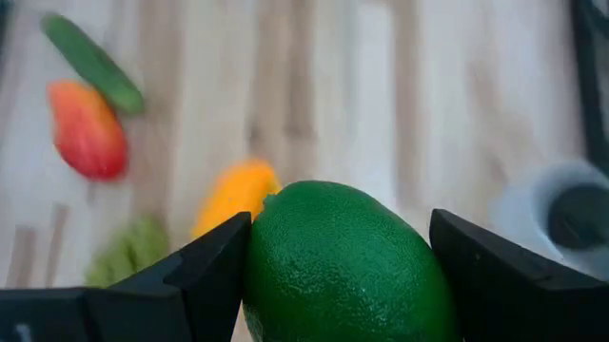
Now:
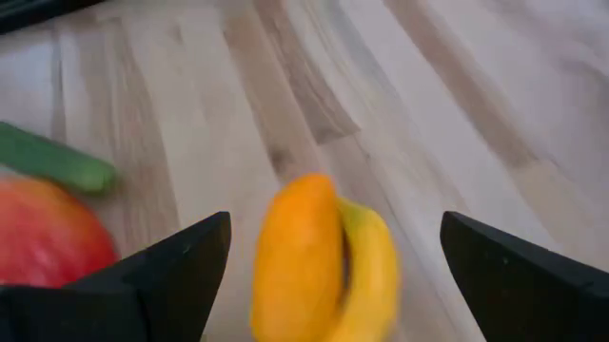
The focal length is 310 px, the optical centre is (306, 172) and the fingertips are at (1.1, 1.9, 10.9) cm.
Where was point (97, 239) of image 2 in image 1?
[118, 146]
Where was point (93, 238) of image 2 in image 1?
[116, 145]
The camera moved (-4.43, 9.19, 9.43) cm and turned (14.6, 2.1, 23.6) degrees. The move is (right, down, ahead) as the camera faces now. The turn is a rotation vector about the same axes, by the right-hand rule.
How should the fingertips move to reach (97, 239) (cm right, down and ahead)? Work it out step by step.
In image 1: (118, 146)
Lens distortion: small
Corrected for the turn = (118, 146) rotated by (-14.6, -2.1, -23.6) degrees = (116, 310)
Disparity in y = 310 - 239 = 71 px
Pixels from centre = 310 - 172 = 138 px
Depth = (focal length * move down - pixels from centre * move ahead) / disparity = (310 * 9.19 - 138 * 9.43) / 71 = (2848.9 - 1301.34) / 71 = 1547.56 / 71 = 21.8 cm
Right of the camera ≈ -14.9 cm
Down from the camera ≈ 4.8 cm
From the fingertips = (right, down, depth) - fingertips = (-14.9, 4.8, 21.8) - (1.1, 1.9, 10.9) = (-16.0, 2.9, 10.9) cm
Is that point where the fingertips would close? no
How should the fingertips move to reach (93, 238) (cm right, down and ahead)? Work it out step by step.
In image 1: (116, 145)
Lens distortion: small
Corrected for the turn = (116, 145) rotated by (-14.6, -2.1, -23.6) degrees = (114, 310)
Disparity in y = 310 - 238 = 72 px
Pixels from centre = 310 - 172 = 138 px
Depth = (focal length * move down - pixels from centre * move ahead) / disparity = (310 * 9.19 - 138 * 9.43) / 72 = (2848.9 - 1301.34) / 72 = 1547.56 / 72 = 21.5 cm
Right of the camera ≈ -14.9 cm
Down from the camera ≈ 4.7 cm
From the fingertips = (right, down, depth) - fingertips = (-14.9, 4.7, 21.5) - (1.1, 1.9, 10.9) = (-16.0, 2.8, 10.6) cm
Is that point where the fingertips would close? no
